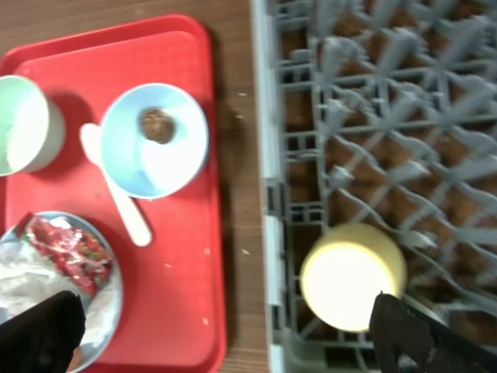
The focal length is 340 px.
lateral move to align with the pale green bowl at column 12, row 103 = 26.6 cm left
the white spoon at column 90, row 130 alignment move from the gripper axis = 16.1 cm left, 3.4 cm down
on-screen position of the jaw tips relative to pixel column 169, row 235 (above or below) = below
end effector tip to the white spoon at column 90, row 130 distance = 35.7 cm
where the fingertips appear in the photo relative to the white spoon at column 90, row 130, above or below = below
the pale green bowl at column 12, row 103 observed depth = 41.6 cm
